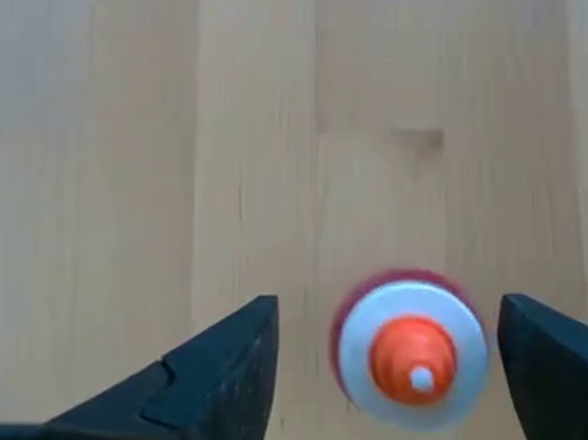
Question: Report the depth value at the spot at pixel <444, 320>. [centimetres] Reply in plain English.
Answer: Along the camera's viewing axis, the spot at pixel <444, 320> is 10.2 cm out.

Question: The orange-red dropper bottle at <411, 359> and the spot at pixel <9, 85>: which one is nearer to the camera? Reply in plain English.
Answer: Of the orange-red dropper bottle at <411, 359> and the spot at pixel <9, 85>, the one in front from the camera's view is the orange-red dropper bottle at <411, 359>.

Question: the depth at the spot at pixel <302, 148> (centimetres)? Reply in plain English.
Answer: The distance between the lens and the spot at pixel <302, 148> is 19.9 cm.

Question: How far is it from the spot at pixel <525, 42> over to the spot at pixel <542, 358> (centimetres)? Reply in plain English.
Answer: The actual distance between the spot at pixel <525, 42> and the spot at pixel <542, 358> is close to 14.6 cm.

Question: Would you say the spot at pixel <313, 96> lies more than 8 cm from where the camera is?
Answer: Yes

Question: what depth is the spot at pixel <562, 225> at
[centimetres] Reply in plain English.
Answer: The spot at pixel <562, 225> lies at roughly 18.1 cm from the camera.

